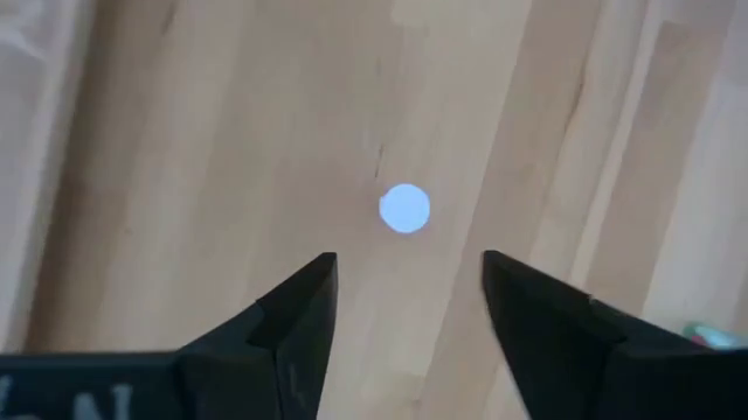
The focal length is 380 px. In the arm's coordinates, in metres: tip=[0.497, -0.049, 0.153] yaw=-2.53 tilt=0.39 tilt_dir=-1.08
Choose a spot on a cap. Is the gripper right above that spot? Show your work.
Cap: at (404, 209)
Where the gripper would land: (376, 242)
Error right in the image ≈ 0.011 m
Error up in the image ≈ 0.021 m
Image right, in the arm's axes = (cos(yaw), sin(yaw)) = (cos(-2.53), sin(-2.53)) = (-0.819, -0.574)
Image up, in the arm's axes = (-sin(yaw), cos(yaw)) = (0.574, -0.819)
Move = error right × image right + error up × image up = 0.011 × (-0.819, -0.574) + 0.021 × (0.574, -0.819) = (0.003, -0.024) m
Target = tip + move = (0.497, -0.049) + (0.003, -0.024) = (0.500, -0.073) m
Length of the move = √(0.003² + (-0.024)²) = 0.024 m
Lined up (within 0.02 m)? 0.024 ≥ 0.02, so no
